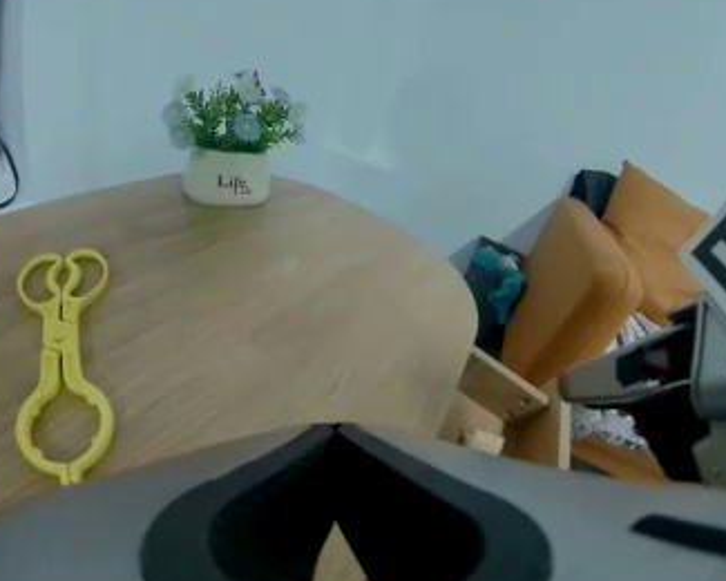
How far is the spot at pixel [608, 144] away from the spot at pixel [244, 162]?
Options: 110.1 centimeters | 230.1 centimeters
110.1 centimeters
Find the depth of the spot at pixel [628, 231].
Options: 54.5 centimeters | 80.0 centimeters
80.0 centimeters
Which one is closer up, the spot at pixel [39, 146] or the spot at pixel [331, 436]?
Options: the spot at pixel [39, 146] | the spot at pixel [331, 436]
the spot at pixel [331, 436]
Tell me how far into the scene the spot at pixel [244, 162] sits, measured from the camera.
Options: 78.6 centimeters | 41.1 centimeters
41.1 centimeters
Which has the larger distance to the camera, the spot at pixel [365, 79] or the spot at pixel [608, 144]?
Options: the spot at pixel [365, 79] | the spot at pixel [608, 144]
the spot at pixel [365, 79]
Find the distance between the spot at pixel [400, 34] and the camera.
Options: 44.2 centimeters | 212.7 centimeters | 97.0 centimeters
97.0 centimeters
